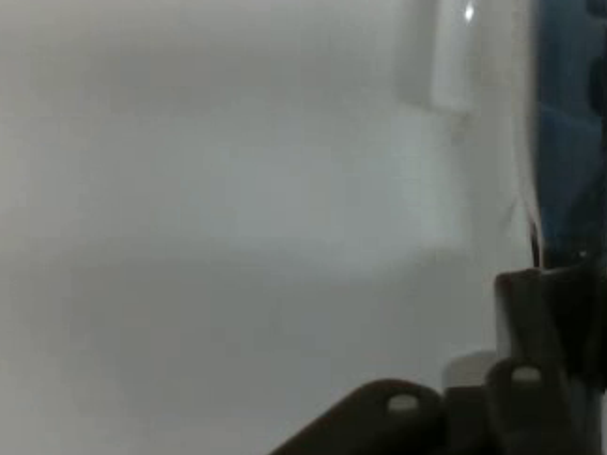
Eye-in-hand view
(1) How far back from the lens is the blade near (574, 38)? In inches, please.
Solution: It's roughly 6.8 inches from the lens.
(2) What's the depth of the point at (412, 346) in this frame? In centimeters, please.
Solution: 24.9 centimeters, roughly.
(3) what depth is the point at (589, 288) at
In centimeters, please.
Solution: It's about 18.3 centimeters away.
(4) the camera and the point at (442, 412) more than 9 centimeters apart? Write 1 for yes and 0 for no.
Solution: 1
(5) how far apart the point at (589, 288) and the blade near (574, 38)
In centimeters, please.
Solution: Around 4.1 centimeters, point to point.
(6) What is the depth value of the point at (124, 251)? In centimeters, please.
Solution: It's about 26.1 centimeters away.
